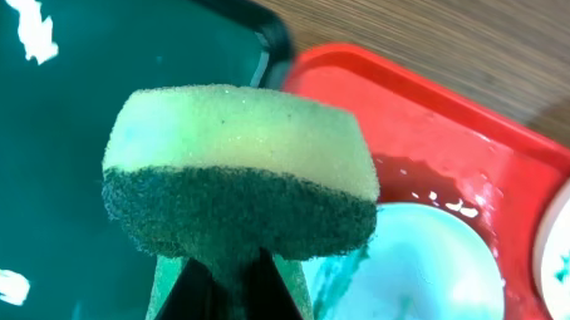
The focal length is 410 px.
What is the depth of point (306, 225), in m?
0.084
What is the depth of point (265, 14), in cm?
23.0
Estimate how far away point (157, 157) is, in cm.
7.9
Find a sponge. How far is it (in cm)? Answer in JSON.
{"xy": [239, 167], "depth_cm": 7.8}
